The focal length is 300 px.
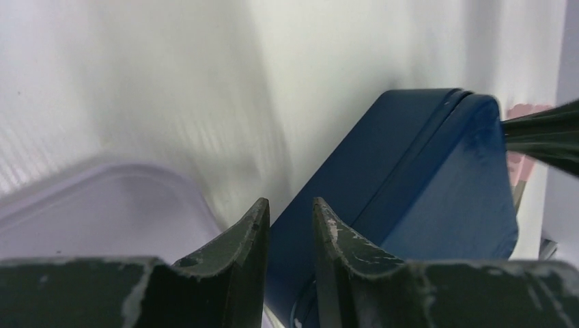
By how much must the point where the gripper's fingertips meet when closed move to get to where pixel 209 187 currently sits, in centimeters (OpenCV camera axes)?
(-4.4, -0.6, 1.1)

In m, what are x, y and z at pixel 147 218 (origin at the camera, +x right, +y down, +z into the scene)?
(-0.072, 0.026, 0.145)

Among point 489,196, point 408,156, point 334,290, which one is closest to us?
point 334,290

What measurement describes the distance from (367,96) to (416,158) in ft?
0.227

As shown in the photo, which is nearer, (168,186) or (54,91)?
(54,91)

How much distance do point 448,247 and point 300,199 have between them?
9.9 cm

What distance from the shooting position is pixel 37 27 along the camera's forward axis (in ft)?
0.364

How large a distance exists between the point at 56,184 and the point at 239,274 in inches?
4.12

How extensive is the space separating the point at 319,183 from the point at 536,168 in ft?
1.426

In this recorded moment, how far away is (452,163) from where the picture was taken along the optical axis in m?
0.167

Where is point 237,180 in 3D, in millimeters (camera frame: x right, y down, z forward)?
(-32, 9, 169)

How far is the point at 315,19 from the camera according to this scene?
0.586 ft

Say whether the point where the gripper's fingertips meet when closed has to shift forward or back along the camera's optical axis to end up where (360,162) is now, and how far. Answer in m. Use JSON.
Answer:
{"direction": "forward", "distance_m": 0.035}

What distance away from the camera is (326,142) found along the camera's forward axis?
0.659 ft

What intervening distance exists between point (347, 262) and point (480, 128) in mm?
153

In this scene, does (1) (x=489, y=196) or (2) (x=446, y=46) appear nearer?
(1) (x=489, y=196)

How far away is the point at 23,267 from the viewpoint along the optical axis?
0.109ft

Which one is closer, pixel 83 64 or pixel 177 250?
pixel 83 64

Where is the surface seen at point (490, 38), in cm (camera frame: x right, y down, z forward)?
(20.1, -12.9, 29.8)

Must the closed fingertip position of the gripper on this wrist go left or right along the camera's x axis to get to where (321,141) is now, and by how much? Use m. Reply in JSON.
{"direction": "right", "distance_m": 0.020}

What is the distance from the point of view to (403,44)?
227 millimetres

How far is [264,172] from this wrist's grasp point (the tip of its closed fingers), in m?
0.036

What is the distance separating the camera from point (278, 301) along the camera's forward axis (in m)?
0.151

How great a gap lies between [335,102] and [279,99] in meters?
0.044

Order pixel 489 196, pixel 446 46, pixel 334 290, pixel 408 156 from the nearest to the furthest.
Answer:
pixel 334 290
pixel 408 156
pixel 489 196
pixel 446 46

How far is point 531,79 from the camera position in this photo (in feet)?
1.222

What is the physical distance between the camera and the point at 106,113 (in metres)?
0.128
